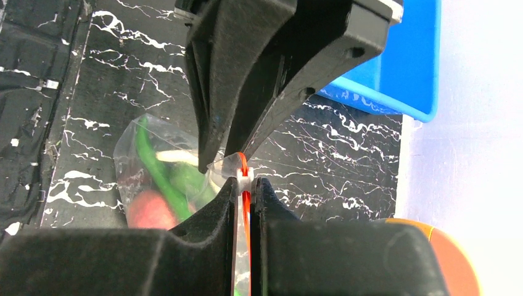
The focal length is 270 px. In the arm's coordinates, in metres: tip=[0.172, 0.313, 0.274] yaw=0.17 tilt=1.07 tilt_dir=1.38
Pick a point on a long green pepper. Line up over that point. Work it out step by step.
Long green pepper: at (180, 213)
Going straight down, the gripper lands at: (247, 181)
Gap right in the image ≈ 0.008 m (measured parallel to the ground, though from here the point appears left of the landing spot)
Gap up in the image ≈ -0.035 m
Image right, in the arm's axes = (cos(yaw), sin(yaw)) = (cos(0.17), sin(0.17)) = (0.986, 0.169)
Image up, in the arm's axes = (-sin(yaw), cos(yaw)) = (-0.169, 0.986)
Move = gap right × image right + gap up × image up = 0.008 × (0.986, 0.169) + (-0.035) × (-0.169, 0.986) = (0.014, -0.033) m
Target = tip + move = (0.172, 0.313) + (0.014, -0.033) = (0.186, 0.280) m
Length of the move = √(0.014² + (-0.033)²) = 0.036 m
Already lined up (within 0.02 m)? 0.036 ≥ 0.02, so no
